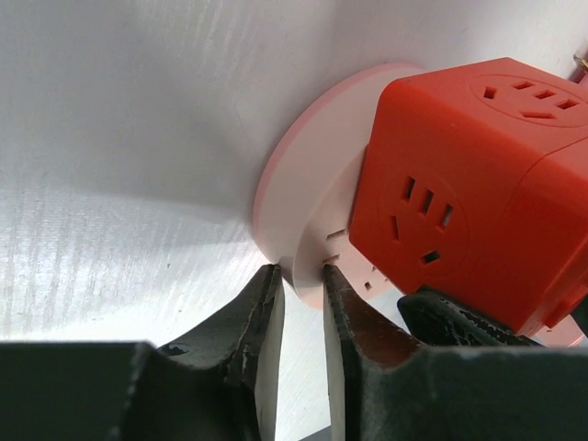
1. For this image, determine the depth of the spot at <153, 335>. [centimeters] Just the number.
16.0
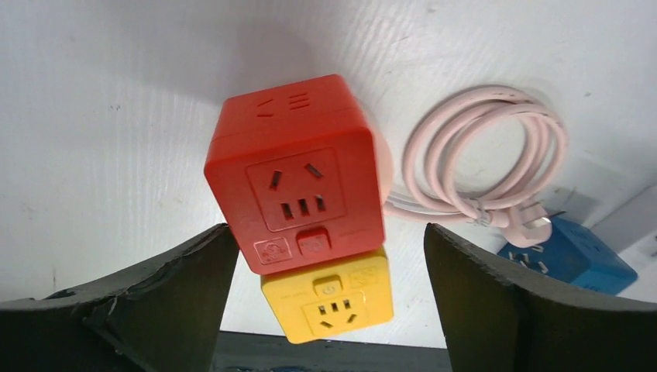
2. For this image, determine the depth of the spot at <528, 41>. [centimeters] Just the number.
20.1
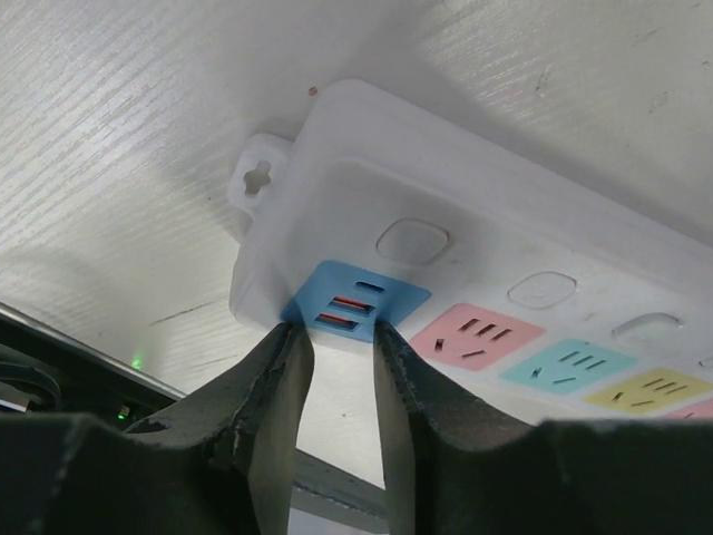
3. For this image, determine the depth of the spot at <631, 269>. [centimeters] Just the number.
12.6
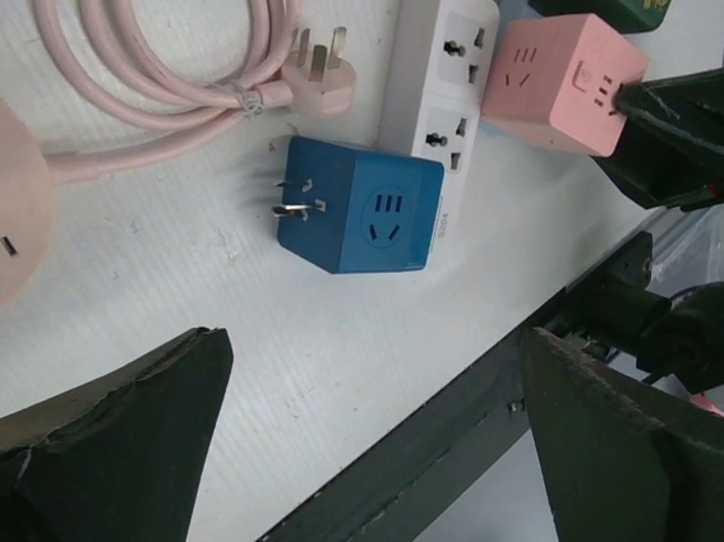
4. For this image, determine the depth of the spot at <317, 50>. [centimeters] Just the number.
25.2
